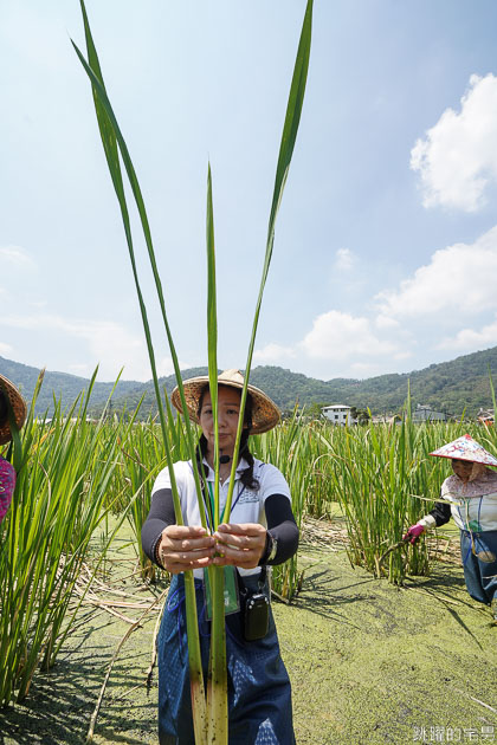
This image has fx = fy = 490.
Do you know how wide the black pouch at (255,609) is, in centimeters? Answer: 7.9 centimeters
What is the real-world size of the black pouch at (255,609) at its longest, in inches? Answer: 8.1 inches
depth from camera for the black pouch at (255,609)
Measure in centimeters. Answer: 135.7 centimeters
